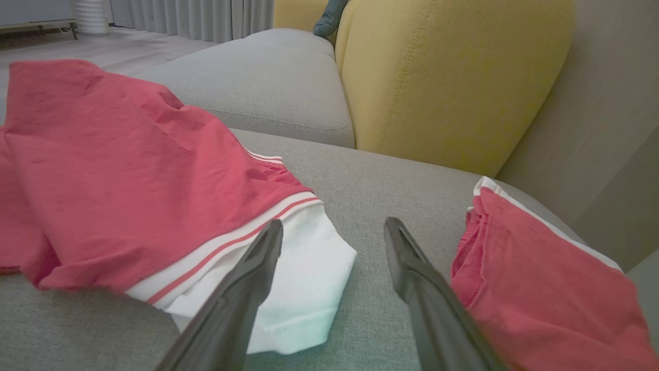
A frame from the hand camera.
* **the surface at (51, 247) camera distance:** 0.143 m
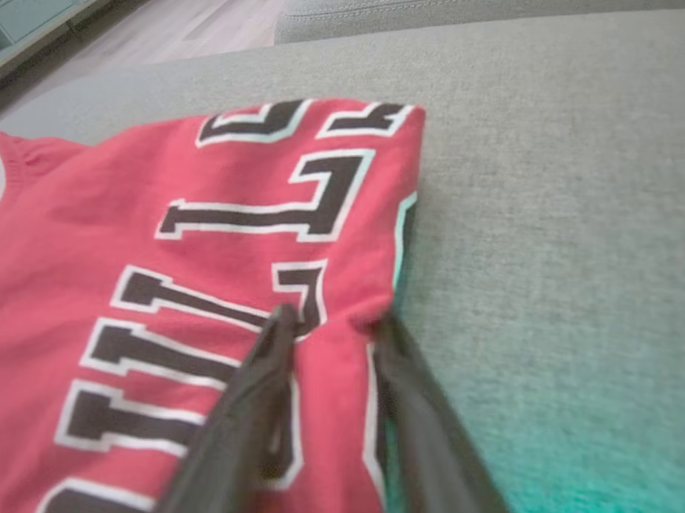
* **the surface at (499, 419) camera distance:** 0.076 m
